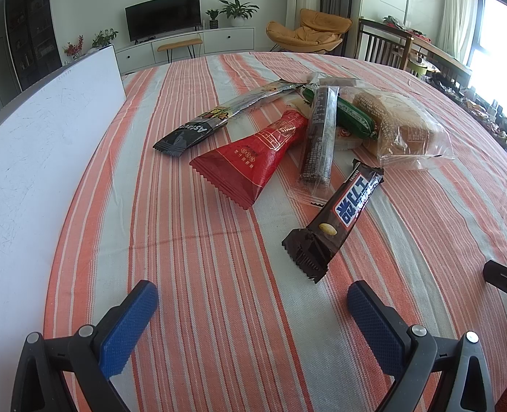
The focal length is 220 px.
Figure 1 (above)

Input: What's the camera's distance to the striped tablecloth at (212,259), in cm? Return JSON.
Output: {"result_cm": 12.2}
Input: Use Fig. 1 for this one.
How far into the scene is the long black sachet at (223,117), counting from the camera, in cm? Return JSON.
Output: {"result_cm": 19.6}
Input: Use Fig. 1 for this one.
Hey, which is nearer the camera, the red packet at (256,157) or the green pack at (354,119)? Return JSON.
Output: {"result": "red packet"}
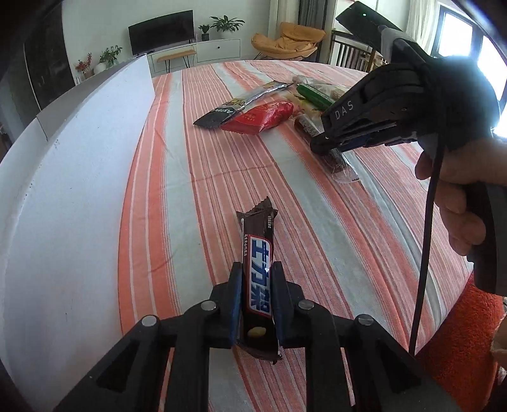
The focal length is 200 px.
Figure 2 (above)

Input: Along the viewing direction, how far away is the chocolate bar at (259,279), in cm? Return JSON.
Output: {"result_cm": 10.2}
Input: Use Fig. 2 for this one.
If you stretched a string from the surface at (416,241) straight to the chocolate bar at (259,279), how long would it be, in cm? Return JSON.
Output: {"result_cm": 16.6}
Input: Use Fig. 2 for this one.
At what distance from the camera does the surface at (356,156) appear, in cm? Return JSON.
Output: {"result_cm": 20.7}
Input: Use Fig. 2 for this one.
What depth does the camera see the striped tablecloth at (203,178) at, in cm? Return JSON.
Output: {"result_cm": 17.6}
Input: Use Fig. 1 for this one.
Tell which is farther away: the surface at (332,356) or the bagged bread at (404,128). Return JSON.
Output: {"result": "bagged bread at (404,128)"}
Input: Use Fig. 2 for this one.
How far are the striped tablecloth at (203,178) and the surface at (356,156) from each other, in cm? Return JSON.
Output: {"result_cm": 17.8}
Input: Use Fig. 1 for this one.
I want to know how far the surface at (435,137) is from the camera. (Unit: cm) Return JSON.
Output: {"result_cm": 14.3}
